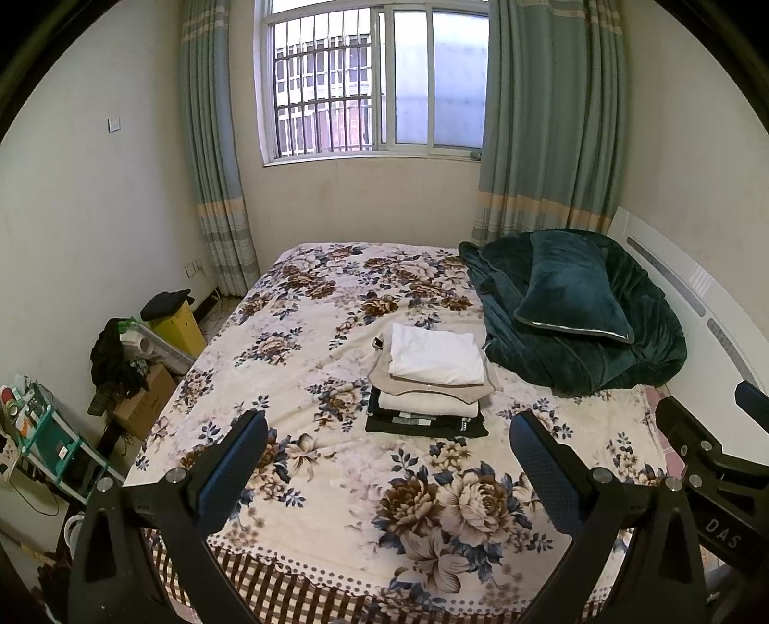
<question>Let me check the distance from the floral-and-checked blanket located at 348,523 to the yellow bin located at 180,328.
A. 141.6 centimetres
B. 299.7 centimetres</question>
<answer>A</answer>
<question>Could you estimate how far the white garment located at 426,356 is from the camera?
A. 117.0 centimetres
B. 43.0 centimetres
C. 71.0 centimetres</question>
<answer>C</answer>
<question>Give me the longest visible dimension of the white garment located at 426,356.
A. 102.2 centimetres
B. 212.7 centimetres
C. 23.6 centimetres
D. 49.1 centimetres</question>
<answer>C</answer>
